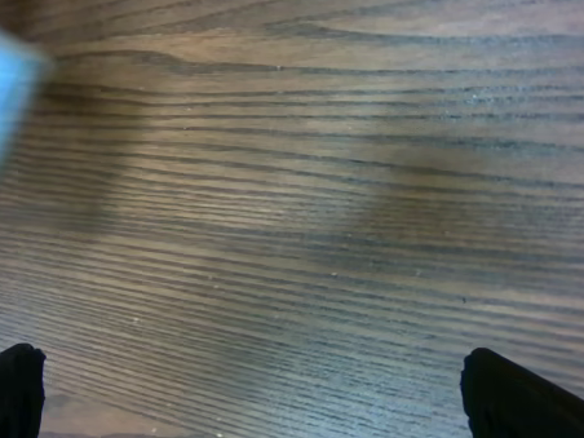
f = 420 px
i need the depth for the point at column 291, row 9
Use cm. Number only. 14.4
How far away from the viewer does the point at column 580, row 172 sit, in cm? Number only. 12.7
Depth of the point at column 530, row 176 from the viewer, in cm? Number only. 13.1
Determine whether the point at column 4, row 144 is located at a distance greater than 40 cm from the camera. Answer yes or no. no
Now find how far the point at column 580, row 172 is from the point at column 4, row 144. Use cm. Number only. 23.0
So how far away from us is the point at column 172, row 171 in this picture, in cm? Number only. 16.4
